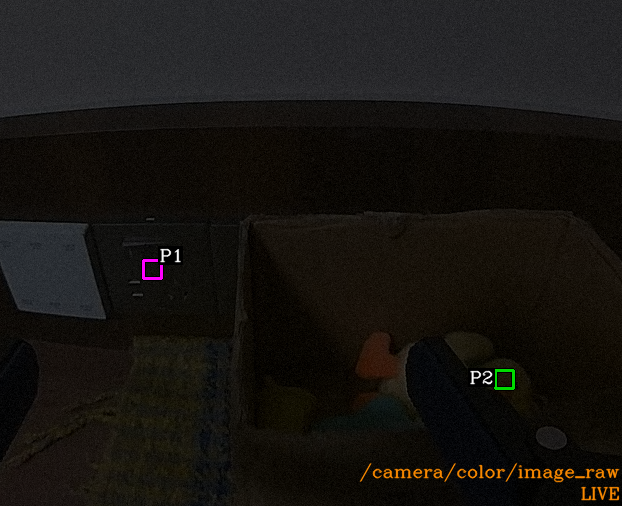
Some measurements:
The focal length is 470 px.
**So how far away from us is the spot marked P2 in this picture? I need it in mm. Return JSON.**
{"estimate_mm": 291}

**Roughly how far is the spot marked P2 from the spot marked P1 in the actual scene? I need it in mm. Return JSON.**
{"estimate_mm": 262}

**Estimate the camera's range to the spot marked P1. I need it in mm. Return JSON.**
{"estimate_mm": 326}

